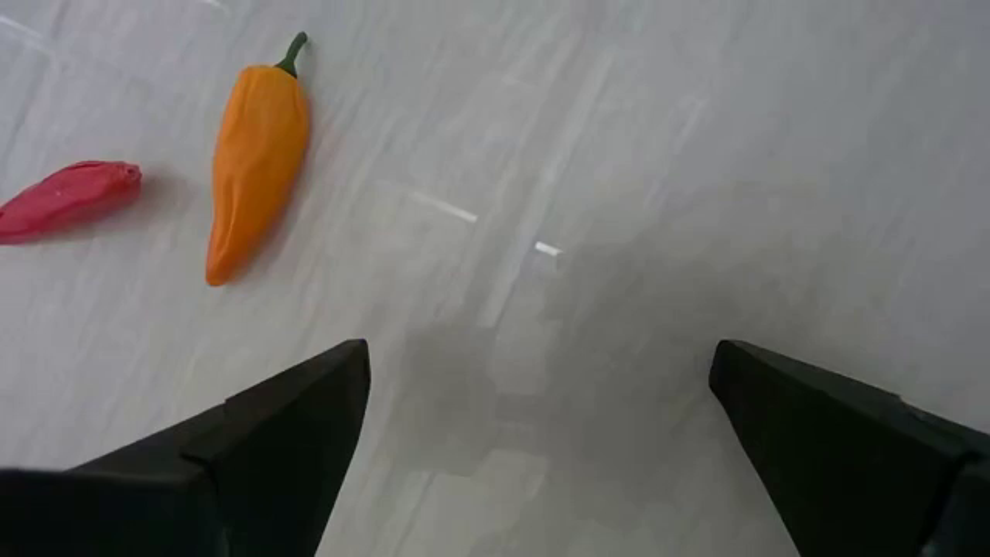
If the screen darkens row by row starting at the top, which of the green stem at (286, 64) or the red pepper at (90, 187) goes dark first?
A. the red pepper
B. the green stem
B.
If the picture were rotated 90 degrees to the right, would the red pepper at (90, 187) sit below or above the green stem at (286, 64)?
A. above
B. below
A.
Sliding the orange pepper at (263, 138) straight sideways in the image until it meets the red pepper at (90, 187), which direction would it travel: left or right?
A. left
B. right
A.
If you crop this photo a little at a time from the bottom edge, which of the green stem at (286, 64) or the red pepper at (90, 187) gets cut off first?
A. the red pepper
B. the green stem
A.
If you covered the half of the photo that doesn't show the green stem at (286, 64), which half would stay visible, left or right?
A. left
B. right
A.
